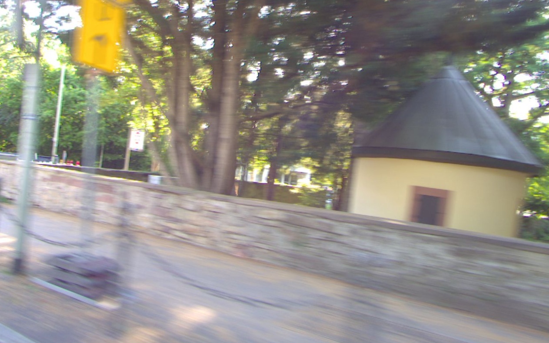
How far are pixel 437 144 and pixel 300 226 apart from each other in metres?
4.46

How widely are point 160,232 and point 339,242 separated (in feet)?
11.2

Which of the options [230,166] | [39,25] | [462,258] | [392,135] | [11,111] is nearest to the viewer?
[39,25]

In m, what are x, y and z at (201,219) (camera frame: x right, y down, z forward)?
(-1.24, 0.78, 7.20)

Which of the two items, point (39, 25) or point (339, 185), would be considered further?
point (339, 185)

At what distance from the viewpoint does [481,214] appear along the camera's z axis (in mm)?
9332

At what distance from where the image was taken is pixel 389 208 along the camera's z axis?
32.5 feet

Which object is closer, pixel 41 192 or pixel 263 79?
pixel 263 79

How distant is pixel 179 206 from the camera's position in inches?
295

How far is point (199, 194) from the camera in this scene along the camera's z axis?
24.0 feet

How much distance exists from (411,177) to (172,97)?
5.42 m

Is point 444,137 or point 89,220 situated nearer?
point 89,220

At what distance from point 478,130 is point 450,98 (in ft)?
3.71

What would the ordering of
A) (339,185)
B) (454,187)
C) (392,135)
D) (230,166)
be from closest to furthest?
(230,166), (454,187), (392,135), (339,185)

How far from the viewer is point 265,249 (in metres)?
6.56

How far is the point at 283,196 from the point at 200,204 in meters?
18.2

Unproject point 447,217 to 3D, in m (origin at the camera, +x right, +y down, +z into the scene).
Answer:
(3.64, 0.93, 9.35)

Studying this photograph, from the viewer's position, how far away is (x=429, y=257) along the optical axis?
5400mm

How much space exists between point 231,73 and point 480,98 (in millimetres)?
6232

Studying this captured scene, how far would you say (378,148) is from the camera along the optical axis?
9.95 meters

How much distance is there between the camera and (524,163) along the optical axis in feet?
30.3

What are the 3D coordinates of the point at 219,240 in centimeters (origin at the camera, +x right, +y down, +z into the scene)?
(-91, 109, 701)

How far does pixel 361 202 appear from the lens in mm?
10716
